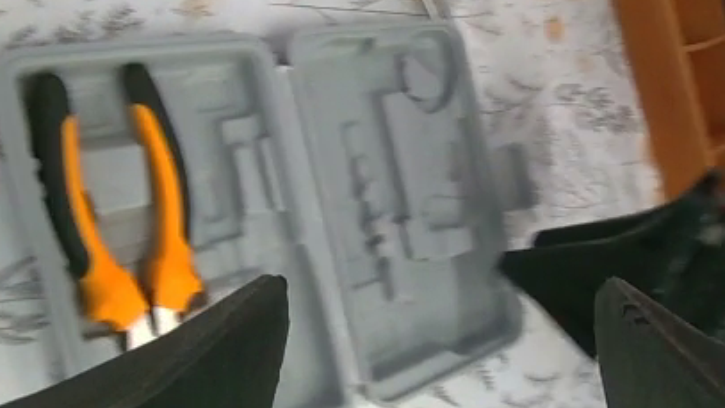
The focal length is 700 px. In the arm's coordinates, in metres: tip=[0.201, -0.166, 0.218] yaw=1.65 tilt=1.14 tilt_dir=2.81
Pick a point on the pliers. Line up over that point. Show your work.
Pliers: at (113, 296)
Where the gripper would land: (154, 284)
Gap right in the picture ≈ -0.016 m
Gap up in the picture ≈ -0.005 m
Picture right, in the arm's axes = (cos(yaw), sin(yaw)) = (cos(1.65), sin(1.65)) = (-0.079, 0.997)
Picture up, in the arm's axes = (-sin(yaw), cos(yaw)) = (-0.997, -0.079)
Move = gap right × picture right + gap up × picture up = -0.016 × (-0.079, 0.997) + (-0.005) × (-0.997, -0.079) = (0.006, -0.016) m
Goal = tip + move = (0.201, -0.166) + (0.006, -0.016) = (0.207, -0.182) m
Length of the move = √(0.006² + (-0.016)²) = 0.017 m
Lined up already (within 0.02 m)? 0.017 < 0.02, so yes
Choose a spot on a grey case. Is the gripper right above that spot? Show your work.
Grey case: at (341, 168)
Where the gripper would land: (154, 284)
Gap right in the picture ≈ 0.101 m
Gap up in the picture ≈ 0.062 m
Picture right, in the arm's axes = (cos(yaw), sin(yaw)) = (cos(1.65), sin(1.65)) = (-0.079, 0.997)
Picture up, in the arm's axes = (-sin(yaw), cos(yaw)) = (-0.997, -0.079)
Move = gap right × picture right + gap up × picture up = 0.101 × (-0.079, 0.997) + 0.062 × (-0.997, -0.079) = (-0.070, 0.096) m
Goal = tip + move = (0.201, -0.166) + (-0.070, 0.096) = (0.131, -0.070) m
Length of the move = √((-0.070)² + 0.096²) = 0.119 m
Lined up (within 0.02 m)? 0.119 ≥ 0.02, so no
